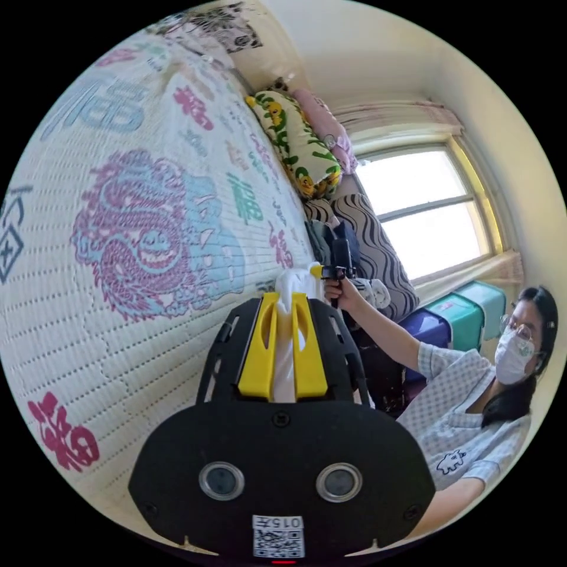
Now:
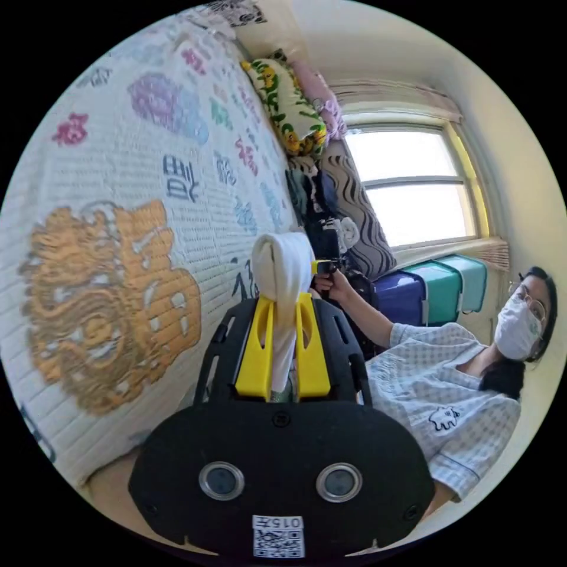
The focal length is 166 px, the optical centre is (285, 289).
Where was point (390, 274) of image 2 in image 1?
[413, 314]
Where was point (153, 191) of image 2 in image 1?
hidden
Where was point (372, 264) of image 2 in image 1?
[397, 307]
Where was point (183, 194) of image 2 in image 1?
hidden
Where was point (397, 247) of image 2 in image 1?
[418, 279]
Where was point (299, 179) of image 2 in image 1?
[320, 232]
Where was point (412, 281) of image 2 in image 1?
[437, 324]
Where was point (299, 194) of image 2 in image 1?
[322, 250]
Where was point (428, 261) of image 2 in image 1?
[449, 295]
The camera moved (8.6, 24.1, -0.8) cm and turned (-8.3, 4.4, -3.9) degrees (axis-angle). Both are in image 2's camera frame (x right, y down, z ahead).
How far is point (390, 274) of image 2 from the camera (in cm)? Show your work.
In image 1: (413, 314)
Lens distortion: too large to triangulate
Depth ≈ 128.3 cm
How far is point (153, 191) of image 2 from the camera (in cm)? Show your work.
In image 1: hidden, so can't triangulate
Depth ≈ 14.6 cm
